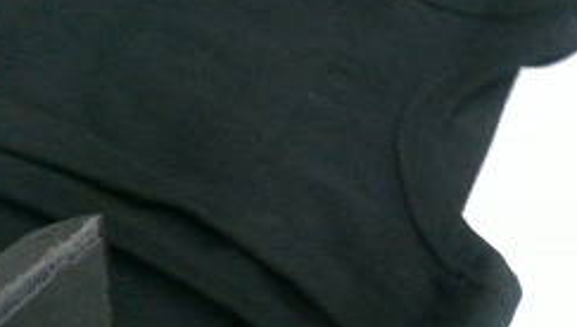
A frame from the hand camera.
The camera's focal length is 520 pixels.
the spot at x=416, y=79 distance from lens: 8.7 in.
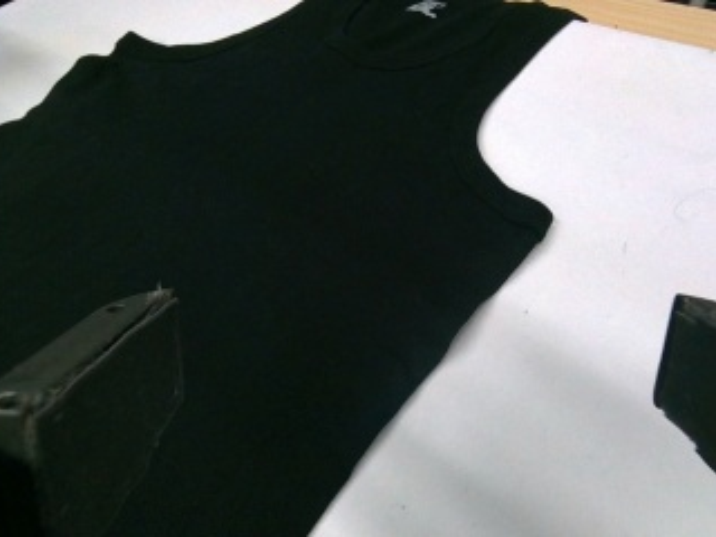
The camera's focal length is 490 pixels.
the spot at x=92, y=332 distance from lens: 2.9 in.
